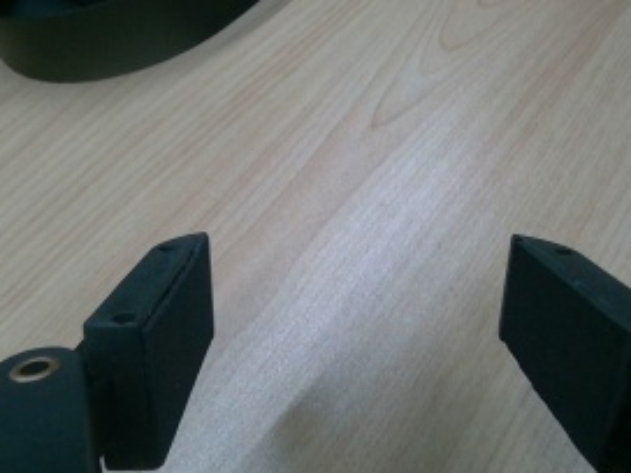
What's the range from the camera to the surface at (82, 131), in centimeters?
~19.9 centimeters.
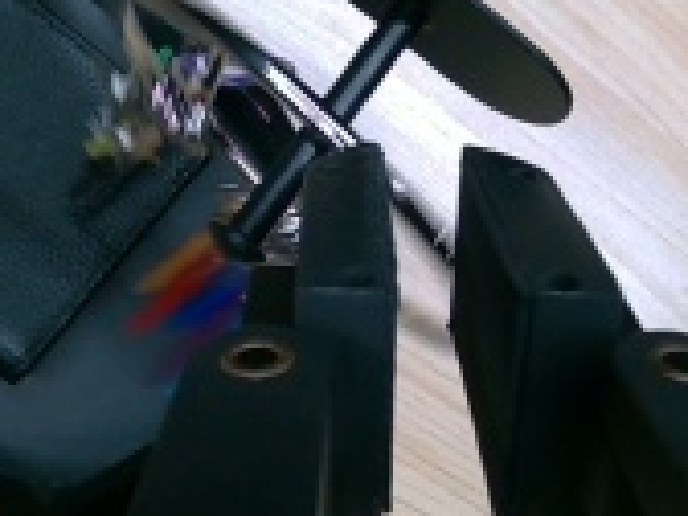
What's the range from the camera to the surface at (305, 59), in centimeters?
~30.5 centimeters.
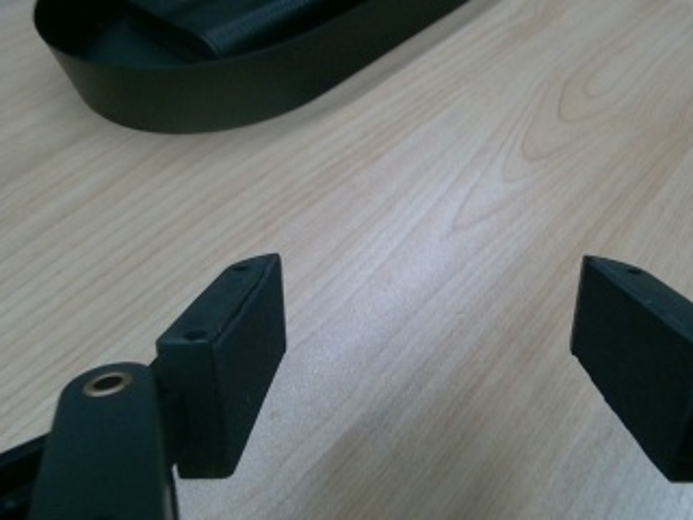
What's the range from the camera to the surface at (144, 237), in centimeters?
~17.4 centimeters.
